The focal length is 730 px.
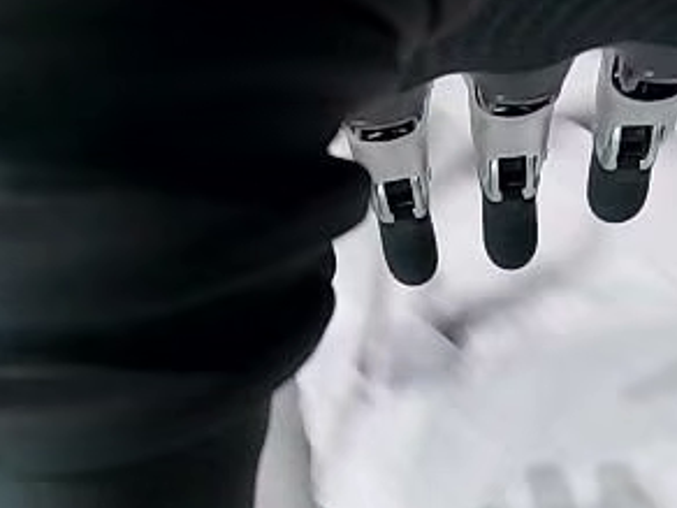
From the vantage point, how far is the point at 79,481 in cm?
5.8

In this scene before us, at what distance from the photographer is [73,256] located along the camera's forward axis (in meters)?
0.050

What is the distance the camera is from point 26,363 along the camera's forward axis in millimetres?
54

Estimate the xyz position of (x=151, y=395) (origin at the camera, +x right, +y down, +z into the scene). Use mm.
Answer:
(-14, 11, 56)

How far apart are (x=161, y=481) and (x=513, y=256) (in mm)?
143

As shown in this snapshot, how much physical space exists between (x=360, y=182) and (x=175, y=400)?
0.027 meters

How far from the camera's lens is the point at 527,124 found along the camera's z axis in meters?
0.152

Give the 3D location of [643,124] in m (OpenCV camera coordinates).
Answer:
(0.060, -0.025, 0.140)

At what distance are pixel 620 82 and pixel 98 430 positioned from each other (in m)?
0.108

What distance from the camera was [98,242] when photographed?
0.166 ft

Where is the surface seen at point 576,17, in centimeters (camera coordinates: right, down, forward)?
(2.7, -2.7, 8.3)

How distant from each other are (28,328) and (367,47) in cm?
3.3

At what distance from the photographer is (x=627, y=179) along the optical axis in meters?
0.162

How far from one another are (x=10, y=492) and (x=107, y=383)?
1.2cm

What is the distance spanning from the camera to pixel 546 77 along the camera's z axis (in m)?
0.129

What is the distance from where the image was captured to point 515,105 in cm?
14.4

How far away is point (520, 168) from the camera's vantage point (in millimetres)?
167

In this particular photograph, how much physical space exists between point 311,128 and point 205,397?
0.023 meters
